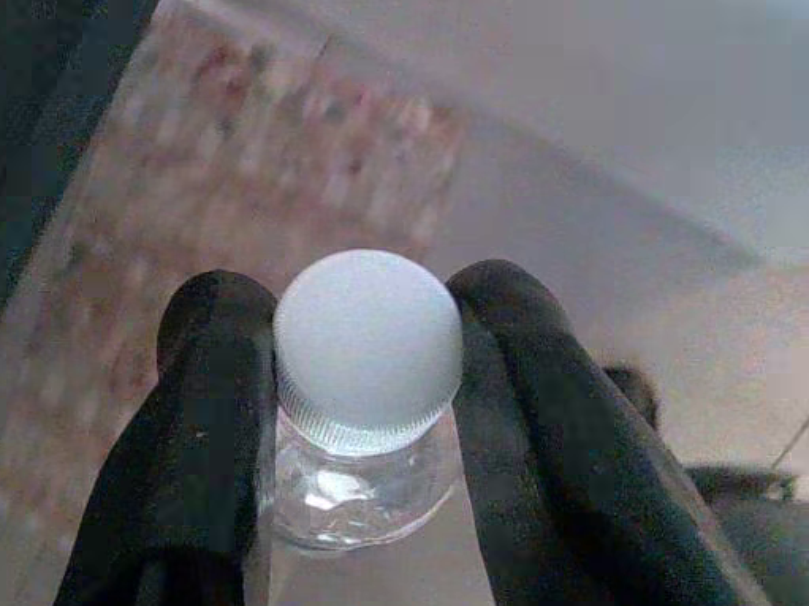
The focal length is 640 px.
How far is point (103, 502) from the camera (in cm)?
6.1
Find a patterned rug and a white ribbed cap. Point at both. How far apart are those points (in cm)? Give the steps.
Patterned rug: at (241, 157), depth ≈ 72.5 cm
White ribbed cap: at (368, 326), depth ≈ 9.1 cm
Difference in the image plane ≈ 17.0 cm
Depth difference = 72.5 - 9.1 = 63.4 cm
Distance = √(difference in the image plane² + depth difference²) = √(17.0² + 63.4²) = 65.6 cm
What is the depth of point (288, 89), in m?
0.710
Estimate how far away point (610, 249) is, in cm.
63.4
